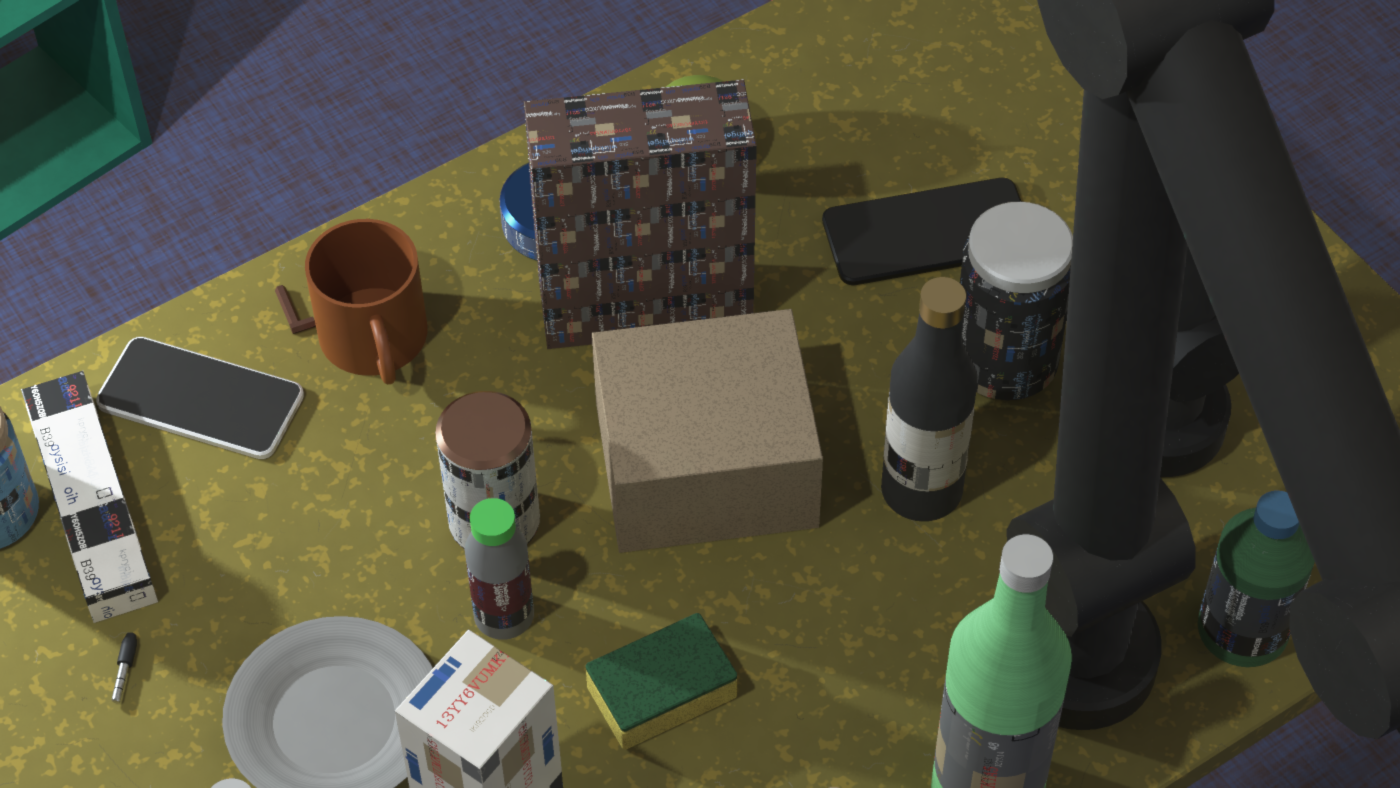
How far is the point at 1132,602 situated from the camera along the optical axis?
5.881 feet

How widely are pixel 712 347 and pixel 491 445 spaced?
0.188 m

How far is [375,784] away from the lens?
186.1cm

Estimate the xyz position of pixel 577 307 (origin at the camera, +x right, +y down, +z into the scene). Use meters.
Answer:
(-0.091, -0.064, 2.050)

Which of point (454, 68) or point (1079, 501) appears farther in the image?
point (454, 68)

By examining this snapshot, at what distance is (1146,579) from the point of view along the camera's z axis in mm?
1779

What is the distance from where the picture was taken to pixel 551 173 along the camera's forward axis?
1.922 m

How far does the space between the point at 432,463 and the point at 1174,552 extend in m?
0.564

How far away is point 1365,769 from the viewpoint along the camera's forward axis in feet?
8.567

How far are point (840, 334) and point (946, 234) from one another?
0.124 metres

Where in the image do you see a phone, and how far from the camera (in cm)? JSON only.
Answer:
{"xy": [909, 230], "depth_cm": 214.3}

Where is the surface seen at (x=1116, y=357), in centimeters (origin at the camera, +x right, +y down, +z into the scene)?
(24.4, -2.1, 161.4)

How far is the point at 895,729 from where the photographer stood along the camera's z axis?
1.899 m

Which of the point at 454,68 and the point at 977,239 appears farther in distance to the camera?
the point at 454,68

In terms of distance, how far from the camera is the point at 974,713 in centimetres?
171.9

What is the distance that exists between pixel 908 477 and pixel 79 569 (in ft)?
1.930

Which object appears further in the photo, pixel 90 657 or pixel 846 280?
pixel 846 280

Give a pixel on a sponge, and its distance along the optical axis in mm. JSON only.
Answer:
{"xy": [661, 680], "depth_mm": 1885}

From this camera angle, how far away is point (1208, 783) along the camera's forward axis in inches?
102.50
